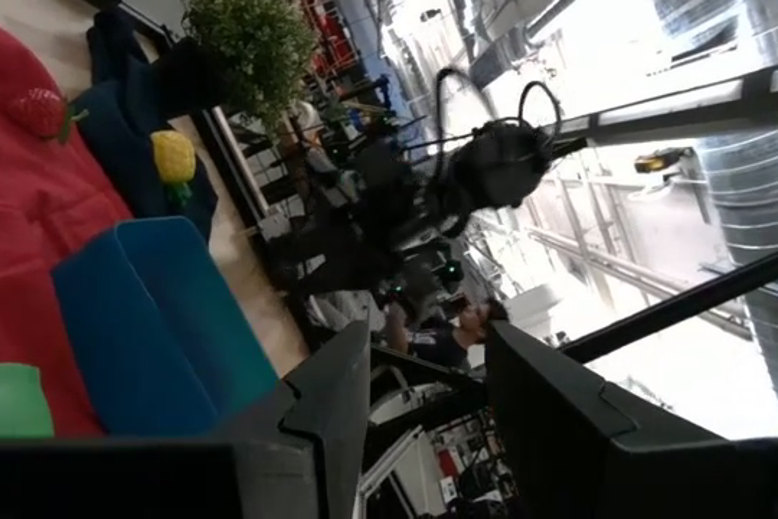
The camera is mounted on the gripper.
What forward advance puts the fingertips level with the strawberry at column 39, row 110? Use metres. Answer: 0.250 m
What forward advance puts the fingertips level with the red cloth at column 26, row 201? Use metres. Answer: 0.192 m
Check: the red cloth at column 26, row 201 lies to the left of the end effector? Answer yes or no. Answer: Yes
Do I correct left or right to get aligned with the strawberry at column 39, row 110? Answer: Left
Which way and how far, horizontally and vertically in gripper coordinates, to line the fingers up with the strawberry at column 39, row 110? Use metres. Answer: Left 0.263 m, up 0.046 m
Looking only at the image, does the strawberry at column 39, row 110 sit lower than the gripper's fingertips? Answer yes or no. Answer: No
